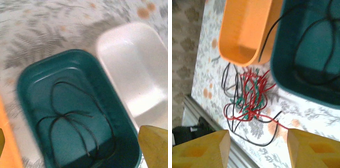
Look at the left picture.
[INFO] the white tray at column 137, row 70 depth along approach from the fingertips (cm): 25.9
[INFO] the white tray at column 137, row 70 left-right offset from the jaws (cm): right: 17.4
